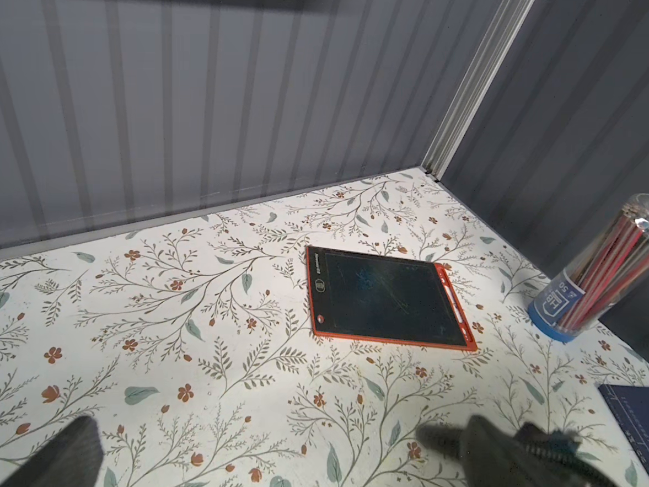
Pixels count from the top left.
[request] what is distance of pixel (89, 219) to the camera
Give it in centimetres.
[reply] 48.7 cm
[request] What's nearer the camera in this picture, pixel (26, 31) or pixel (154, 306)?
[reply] pixel (26, 31)
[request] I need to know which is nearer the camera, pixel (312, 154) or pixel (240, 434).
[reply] pixel (240, 434)
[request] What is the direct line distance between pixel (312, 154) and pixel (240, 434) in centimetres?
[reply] 43.5 cm
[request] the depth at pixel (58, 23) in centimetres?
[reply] 32.8 cm
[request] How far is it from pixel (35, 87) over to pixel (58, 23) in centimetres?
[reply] 6.9 cm
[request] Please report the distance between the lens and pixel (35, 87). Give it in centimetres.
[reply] 35.1 cm
